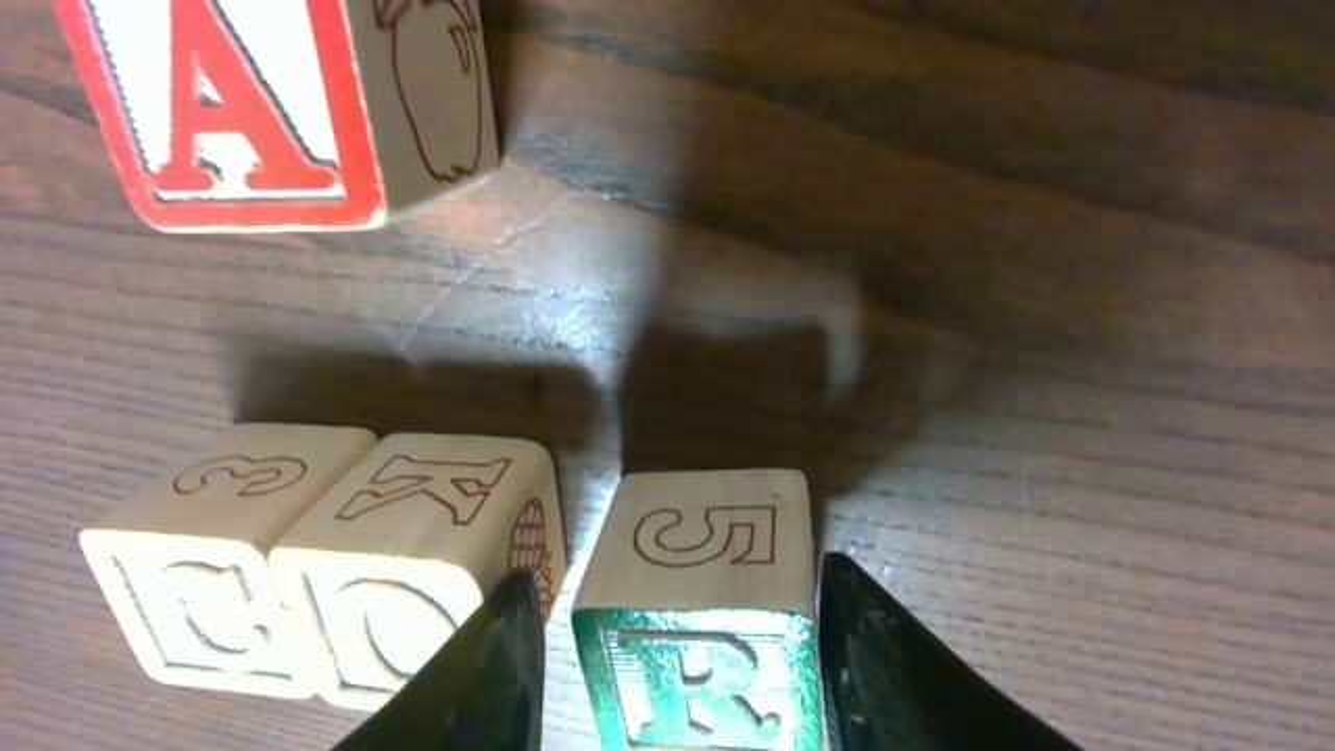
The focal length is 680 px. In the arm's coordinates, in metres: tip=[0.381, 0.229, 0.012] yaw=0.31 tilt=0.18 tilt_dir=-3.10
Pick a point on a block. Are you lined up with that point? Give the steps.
Block: at (697, 587)
Spot straight below the gripper: (659, 620)
Offset right in the picture ≈ 0.006 m
Offset up in the picture ≈ 0.011 m
Picture right, in the arm's axes = (cos(yaw), sin(yaw)) = (cos(0.31), sin(0.31)) = (0.952, 0.305)
Picture up, in the arm's axes = (-sin(yaw), cos(yaw)) = (-0.305, 0.952)
Move = offset right × picture right + offset up × picture up = 0.006 × (0.952, 0.305) + 0.011 × (-0.305, 0.952) = (0.002, 0.012) m
Target = tip + move = (0.381, 0.229) + (0.002, 0.012) = (0.383, 0.241) m
Length of the move = √(0.002² + 0.012²) = 0.012 m
Lined up (within 0.02 m)? 0.012 < 0.02, so yes
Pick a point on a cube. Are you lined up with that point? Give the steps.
Cube: at (295, 111)
Spot straight below the gripper: (659, 620)
Offset right in the picture ≈ -0.032 m
Offset up in the picture ≈ 0.066 m
Picture right, in the arm's axes = (cos(yaw), sin(yaw)) = (cos(0.31), sin(0.31)) = (0.952, 0.305)
Picture up, in the arm's axes = (-sin(yaw), cos(yaw)) = (-0.305, 0.952)
Move = offset right × picture right + offset up × picture up = -0.032 × (0.952, 0.305) + 0.066 × (-0.305, 0.952) = (-0.051, 0.053) m
Target = tip + move = (0.381, 0.229) + (-0.051, 0.053) = (0.330, 0.282) m
Length of the move = √((-0.051)² + 0.053²) = 0.074 m
Lined up (within 0.02 m)? 0.074 ≥ 0.02, so no
